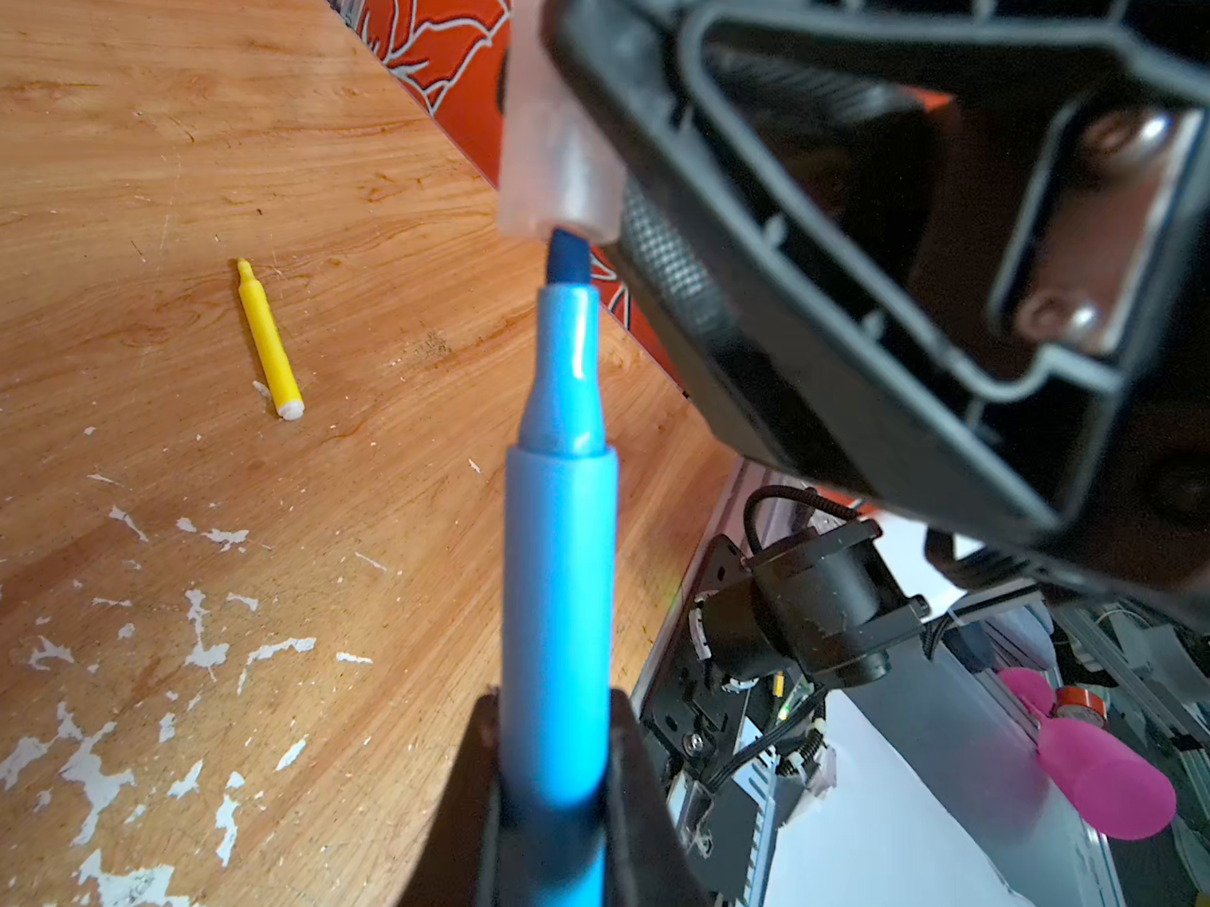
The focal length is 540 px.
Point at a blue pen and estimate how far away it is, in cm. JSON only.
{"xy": [561, 462], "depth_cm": 6.3}
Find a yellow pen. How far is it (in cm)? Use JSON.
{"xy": [253, 296], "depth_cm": 35.4}
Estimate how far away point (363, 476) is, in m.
0.343
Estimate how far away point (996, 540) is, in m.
0.068
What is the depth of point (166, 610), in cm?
25.1
